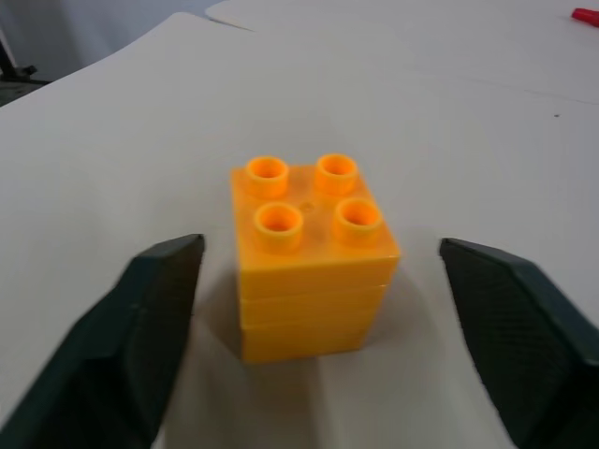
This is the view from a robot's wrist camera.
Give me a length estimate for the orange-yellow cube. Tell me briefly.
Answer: Maybe 2.0 in.
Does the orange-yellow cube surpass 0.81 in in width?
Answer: yes
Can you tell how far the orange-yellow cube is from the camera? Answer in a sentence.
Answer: It's about 3.0 in away.
